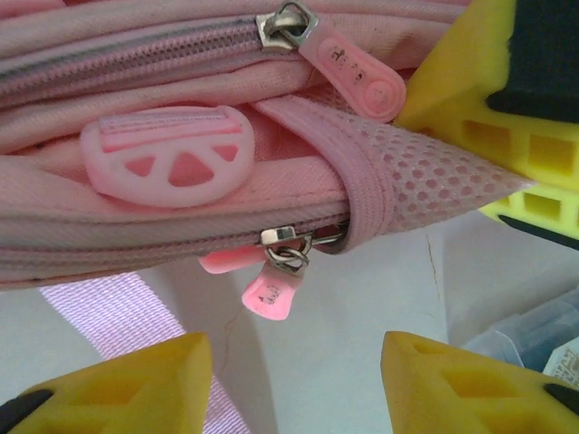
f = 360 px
- the surface at (348, 43) z distance from camera: 91 millimeters
- depth to the surface at (363, 163): 81 millimeters
- the surface at (94, 318) depth: 130 millimeters
- the surface at (359, 412) camera distance: 151 millimeters
